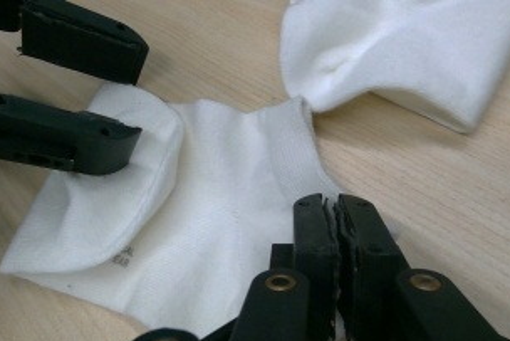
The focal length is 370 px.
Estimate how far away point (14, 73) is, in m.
0.183
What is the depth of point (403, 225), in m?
0.113
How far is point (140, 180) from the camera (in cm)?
11.5
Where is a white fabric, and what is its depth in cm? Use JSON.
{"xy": [418, 51], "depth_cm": 12.0}
